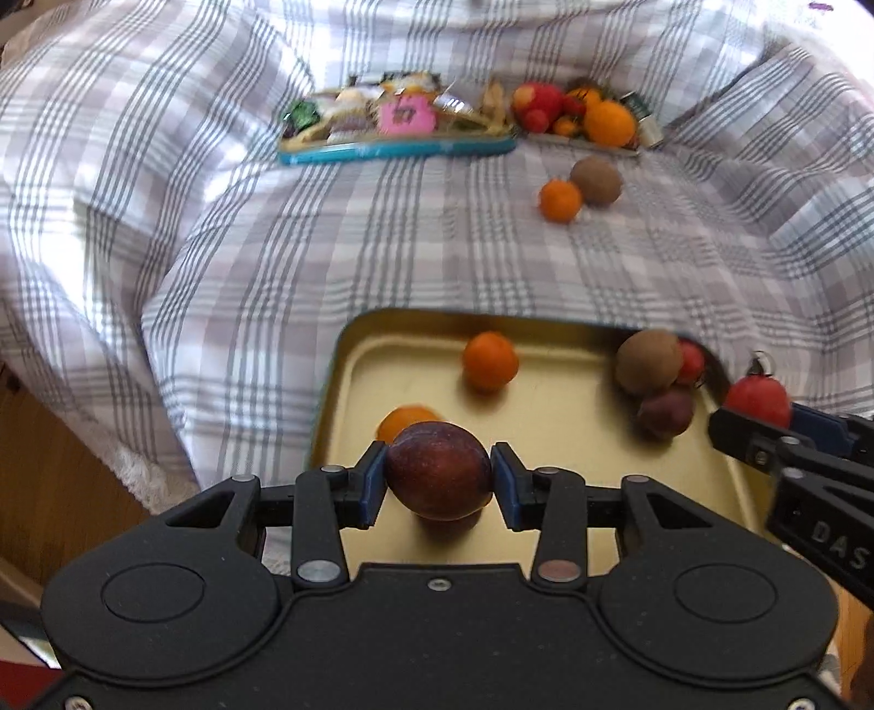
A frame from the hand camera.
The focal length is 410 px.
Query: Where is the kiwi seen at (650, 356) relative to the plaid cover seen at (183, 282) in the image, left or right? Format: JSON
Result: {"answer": "right"}
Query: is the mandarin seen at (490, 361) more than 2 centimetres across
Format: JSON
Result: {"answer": true}
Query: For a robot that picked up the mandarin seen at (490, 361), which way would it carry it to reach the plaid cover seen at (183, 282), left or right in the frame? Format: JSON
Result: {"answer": "left"}
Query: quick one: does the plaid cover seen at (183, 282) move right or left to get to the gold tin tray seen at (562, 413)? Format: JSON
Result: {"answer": "right"}
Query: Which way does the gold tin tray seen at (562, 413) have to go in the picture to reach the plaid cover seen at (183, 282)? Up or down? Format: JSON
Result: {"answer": "up"}
